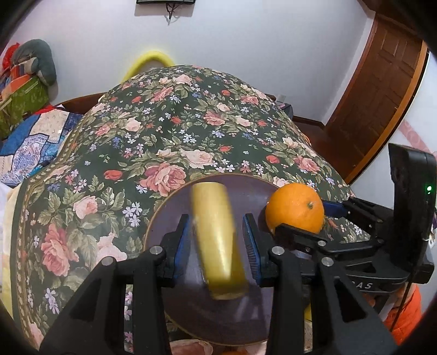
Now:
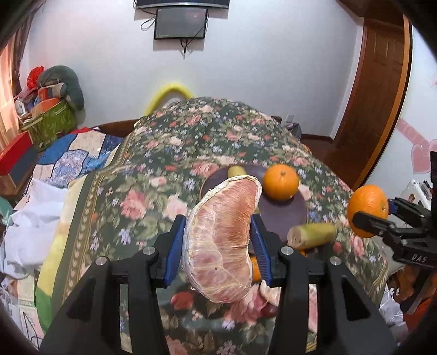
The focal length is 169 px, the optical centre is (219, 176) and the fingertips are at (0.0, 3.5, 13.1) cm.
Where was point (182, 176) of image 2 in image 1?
[123, 197]
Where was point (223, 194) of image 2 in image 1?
out of view
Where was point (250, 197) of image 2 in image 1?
out of view
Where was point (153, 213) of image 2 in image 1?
[79, 269]
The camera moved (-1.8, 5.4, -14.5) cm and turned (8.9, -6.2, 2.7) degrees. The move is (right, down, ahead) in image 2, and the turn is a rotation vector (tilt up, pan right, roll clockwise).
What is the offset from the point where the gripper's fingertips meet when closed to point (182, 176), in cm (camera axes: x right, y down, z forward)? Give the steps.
Match in image 1: (123, 197)
Lens distortion: large, but it has little effect on this depth
Corrected for the turn = (123, 197) rotated by (-8.9, 6.2, -2.7) degrees = (145, 227)
Shift in y = 227 - 176 = 51 px
Pixels from centre = 227 - 176 = 51 px
Depth = (focal length * move down - pixels from centre * move ahead) / shift = (169 * 5.4 - 51 * (-14.5)) / 51 = (912.6 - (-739.5)) / 51 = 1652.1 / 51 = 32.4 cm
Right of the camera = (x - centre x) * depth / focal length = (182 - 219) * 32.4 / 169 = -7.1 cm
Down from the camera = (y - centre y) * depth / focal length = (176 - 176) * 32.4 / 169 = 0.0 cm
Offset = (right, down, depth) - fingertips = (-7.1, 0.0, 32.4) - (0.0, 3.5, 13.1) = (-7.1, -3.5, 19.3) cm
Between the fingers? no
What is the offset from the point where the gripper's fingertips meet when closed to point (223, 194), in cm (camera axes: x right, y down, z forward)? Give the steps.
Match in image 1: out of view, so can't triangulate
Depth: about 12.0 cm
Right of the camera = (x - centre x) * depth / focal length = (223 - 219) * 12.0 / 169 = 0.3 cm
Down from the camera = (y - centre y) * depth / focal length = (194 - 176) * 12.0 / 169 = 1.3 cm
Offset = (right, down, depth) - fingertips = (0.3, 1.3, 12.0) - (0.0, 3.5, 13.1) = (0.3, -2.2, -1.1) cm
Between the fingers? no
